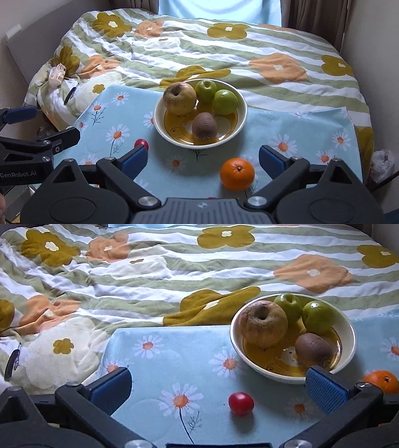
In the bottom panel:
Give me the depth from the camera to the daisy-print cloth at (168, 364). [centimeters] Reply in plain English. About 41cm.
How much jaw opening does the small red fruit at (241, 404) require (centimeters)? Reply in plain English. It's about 3cm across.
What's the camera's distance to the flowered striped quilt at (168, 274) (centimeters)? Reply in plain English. The camera is 101cm from the flowered striped quilt at (168, 274).
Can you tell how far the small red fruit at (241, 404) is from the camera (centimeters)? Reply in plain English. Roughly 32cm from the viewpoint.
